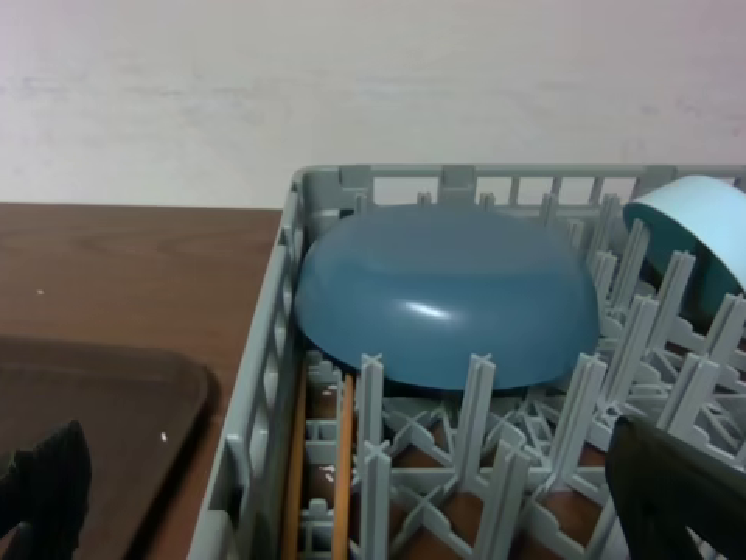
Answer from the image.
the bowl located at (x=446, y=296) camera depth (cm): 26
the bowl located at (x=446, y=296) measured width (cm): 17
